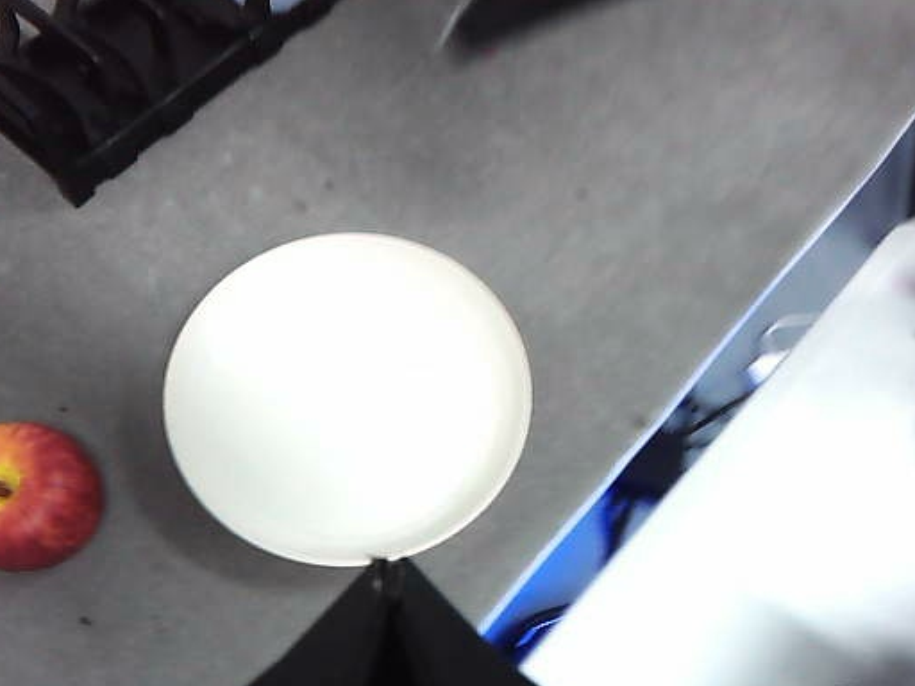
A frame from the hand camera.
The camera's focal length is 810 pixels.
Question: Is the strip of image to the left of the apple narrower than the strip to its right?
Answer: yes

Question: Which one could be packed into the other's tight-fitting case, the apple or the plate seen at (347, 393)?
Answer: the apple

Question: With a single light equally far from each, which of the plate seen at (347, 393) or the apple would shade a bigger patch of the surface behind it?
Answer: the plate

